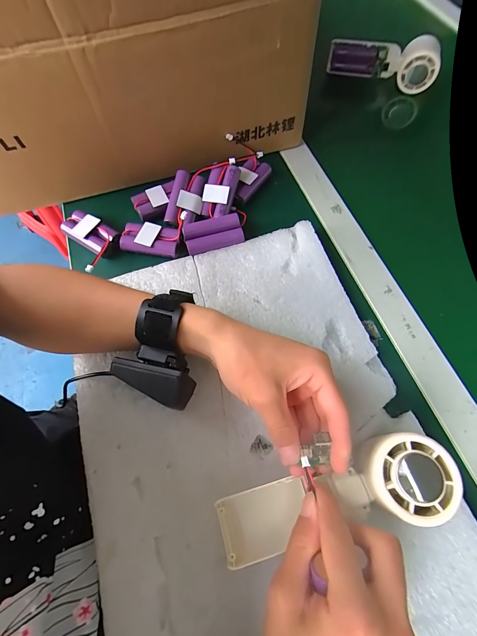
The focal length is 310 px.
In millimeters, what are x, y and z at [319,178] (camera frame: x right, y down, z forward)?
(112, -192, 421)

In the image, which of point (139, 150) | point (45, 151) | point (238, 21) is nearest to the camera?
point (238, 21)

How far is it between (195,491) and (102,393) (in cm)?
12.0

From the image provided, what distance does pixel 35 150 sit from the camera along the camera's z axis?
316 millimetres

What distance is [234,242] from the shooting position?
1.150 feet

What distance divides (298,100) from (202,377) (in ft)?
1.128

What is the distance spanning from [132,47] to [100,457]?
35.3 centimetres

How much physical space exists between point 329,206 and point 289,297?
0.494 feet

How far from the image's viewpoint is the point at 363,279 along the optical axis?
0.342 metres

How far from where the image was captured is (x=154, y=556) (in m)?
0.228

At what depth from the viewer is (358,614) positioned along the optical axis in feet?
0.493

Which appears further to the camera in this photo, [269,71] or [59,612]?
[269,71]

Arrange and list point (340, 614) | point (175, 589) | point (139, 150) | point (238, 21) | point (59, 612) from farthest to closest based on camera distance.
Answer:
point (139, 150)
point (238, 21)
point (59, 612)
point (175, 589)
point (340, 614)

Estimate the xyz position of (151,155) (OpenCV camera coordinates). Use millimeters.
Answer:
(-107, -199, 374)

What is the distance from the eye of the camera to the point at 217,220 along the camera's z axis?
0.349m

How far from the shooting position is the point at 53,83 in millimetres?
269

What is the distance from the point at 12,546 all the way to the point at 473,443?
0.372m

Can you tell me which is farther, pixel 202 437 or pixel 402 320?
pixel 402 320

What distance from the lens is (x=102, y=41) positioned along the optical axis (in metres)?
0.253

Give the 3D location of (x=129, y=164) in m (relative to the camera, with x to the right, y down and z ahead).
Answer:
(-0.133, -0.188, 0.373)

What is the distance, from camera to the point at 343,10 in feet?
2.461

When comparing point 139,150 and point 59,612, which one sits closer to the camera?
point 59,612

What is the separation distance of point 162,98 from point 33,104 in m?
0.121
